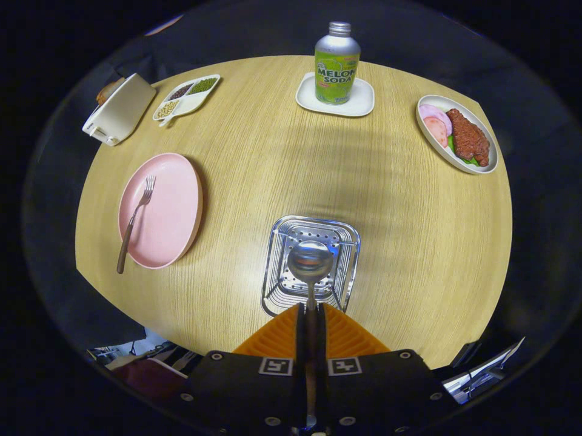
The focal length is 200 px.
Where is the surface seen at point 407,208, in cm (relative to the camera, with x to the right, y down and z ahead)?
(15.8, -1.7, 23.7)

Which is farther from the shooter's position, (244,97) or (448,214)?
(244,97)

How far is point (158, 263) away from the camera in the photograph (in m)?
0.258

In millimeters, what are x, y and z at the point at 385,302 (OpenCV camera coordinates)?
(122, 129, 219)

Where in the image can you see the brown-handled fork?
(125, 240)

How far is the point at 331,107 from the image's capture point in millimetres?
272

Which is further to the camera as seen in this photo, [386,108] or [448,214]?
[386,108]

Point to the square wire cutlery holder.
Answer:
[344, 236]

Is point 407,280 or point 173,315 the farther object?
point 173,315

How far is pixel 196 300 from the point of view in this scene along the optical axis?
260 millimetres

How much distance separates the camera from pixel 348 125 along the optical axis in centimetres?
27.0

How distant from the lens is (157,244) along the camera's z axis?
0.273m

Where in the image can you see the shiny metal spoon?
(311, 261)

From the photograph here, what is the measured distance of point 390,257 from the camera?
0.751ft

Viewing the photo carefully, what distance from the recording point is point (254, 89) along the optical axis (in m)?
0.308

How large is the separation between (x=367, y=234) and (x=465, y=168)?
20.7 cm

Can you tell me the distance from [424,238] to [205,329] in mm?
371

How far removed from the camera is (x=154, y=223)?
0.281 meters

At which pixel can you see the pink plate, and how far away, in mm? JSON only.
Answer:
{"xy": [174, 206], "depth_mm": 279}

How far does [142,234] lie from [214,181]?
0.578 feet

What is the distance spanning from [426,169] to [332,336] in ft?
0.946
